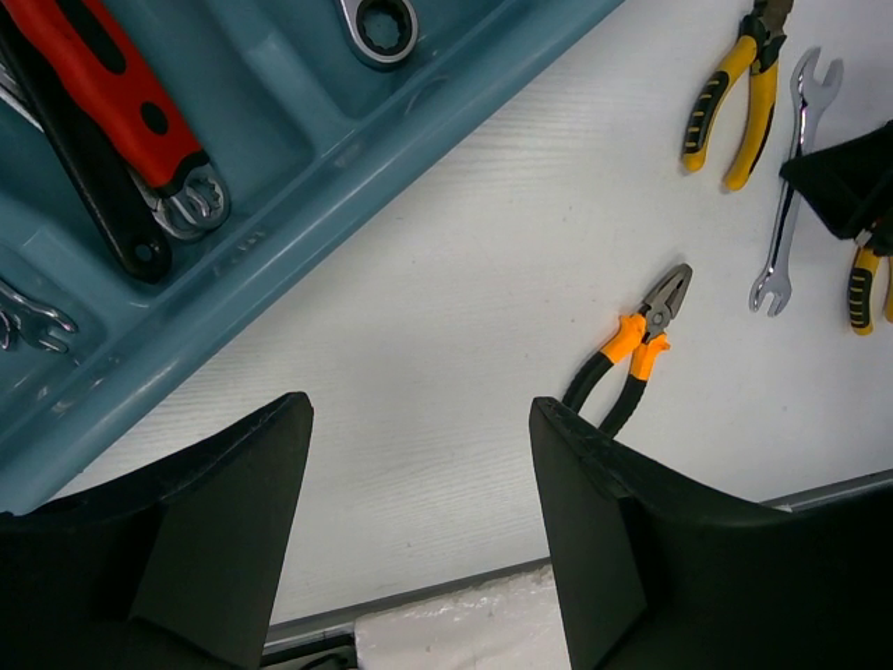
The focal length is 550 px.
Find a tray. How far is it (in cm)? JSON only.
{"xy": [314, 136], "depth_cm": 23.4}
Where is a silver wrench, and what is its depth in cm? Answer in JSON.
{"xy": [814, 97], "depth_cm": 36.9}
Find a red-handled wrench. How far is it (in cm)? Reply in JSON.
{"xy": [113, 84], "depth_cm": 21.7}
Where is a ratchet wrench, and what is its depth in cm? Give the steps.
Position in the image: (383, 27)
Endpoints: (348, 34), (417, 34)
Apparent size = 417 − 348 = 69 px
Physical size ≈ 3.4 cm
Distance = focal length × physical size / apparent size = 550 × 3.4 / 69 = 27.1 cm
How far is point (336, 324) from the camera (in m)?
0.318
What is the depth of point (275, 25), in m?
0.217
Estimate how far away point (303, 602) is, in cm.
37.1
